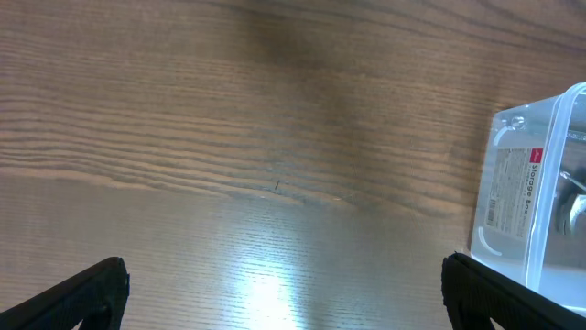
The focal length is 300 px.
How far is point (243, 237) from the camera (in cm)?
31.8
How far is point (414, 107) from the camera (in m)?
0.318
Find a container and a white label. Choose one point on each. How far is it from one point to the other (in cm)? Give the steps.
Container: pixel (527, 241), depth ≈ 23.8 cm
White label: pixel (515, 178), depth ≈ 26.7 cm
Gap in the image plane ≈ 5.1 cm
Depth gap = 26.7 - 23.8 = 2.9 cm
Distance = √(gap in the image plane² + depth gap²) = √(5.1² + 2.9²) = 5.9 cm
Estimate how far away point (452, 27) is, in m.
0.316
